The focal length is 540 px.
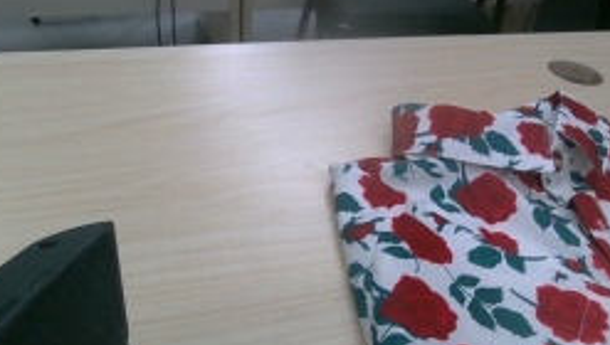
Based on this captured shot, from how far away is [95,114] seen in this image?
0.350 metres

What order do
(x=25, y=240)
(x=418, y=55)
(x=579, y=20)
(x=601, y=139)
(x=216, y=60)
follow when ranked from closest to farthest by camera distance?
(x=25, y=240)
(x=601, y=139)
(x=216, y=60)
(x=418, y=55)
(x=579, y=20)

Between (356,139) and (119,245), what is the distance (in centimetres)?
16.5

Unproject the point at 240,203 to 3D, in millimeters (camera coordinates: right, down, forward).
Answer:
(-34, 17, 292)

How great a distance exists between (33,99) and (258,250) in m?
0.199

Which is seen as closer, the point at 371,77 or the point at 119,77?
the point at 119,77

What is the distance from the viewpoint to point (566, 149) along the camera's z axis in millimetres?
321

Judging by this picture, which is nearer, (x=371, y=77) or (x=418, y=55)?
(x=371, y=77)

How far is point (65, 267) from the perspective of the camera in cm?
7.4

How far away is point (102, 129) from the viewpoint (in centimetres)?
33.7

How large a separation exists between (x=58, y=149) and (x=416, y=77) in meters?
0.269

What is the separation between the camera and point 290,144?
0.341m

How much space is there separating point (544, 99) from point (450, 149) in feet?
0.442

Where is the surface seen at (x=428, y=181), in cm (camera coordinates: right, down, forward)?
(7.1, 0.5, 30.7)

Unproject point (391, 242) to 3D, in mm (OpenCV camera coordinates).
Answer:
(40, 33, 245)

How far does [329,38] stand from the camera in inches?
44.87

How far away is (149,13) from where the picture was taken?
1.410m

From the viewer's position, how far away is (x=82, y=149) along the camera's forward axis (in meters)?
0.320

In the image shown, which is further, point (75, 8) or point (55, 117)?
point (75, 8)

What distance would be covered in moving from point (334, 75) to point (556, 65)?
0.700 ft

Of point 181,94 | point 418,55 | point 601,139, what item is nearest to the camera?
point 601,139

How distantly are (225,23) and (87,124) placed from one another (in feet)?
4.213

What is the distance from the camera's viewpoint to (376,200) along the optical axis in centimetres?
27.7
